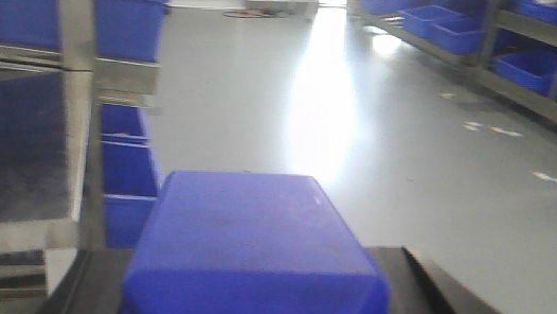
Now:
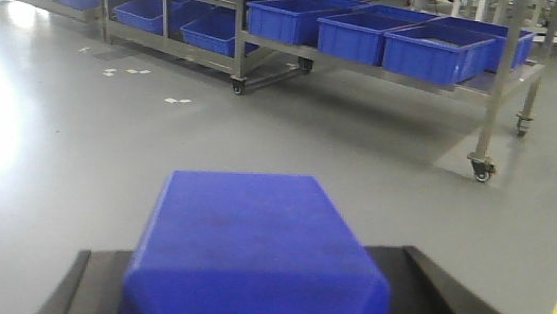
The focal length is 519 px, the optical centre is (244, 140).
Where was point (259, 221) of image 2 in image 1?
moved
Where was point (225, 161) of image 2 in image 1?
[401, 177]
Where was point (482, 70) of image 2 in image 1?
out of view
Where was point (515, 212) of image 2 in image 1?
out of view
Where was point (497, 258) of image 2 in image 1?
out of view
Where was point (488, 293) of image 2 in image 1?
out of view
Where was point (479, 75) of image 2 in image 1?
out of view
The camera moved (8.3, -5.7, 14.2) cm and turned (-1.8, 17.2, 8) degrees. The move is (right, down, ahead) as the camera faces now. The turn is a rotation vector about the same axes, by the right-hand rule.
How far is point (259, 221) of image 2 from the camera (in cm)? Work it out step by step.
In image 1: it moved, so can't triangulate
Depth ~ 9.8 cm
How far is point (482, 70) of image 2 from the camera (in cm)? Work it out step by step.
In image 1: out of view, so can't triangulate
Depth ~ 236.8 cm
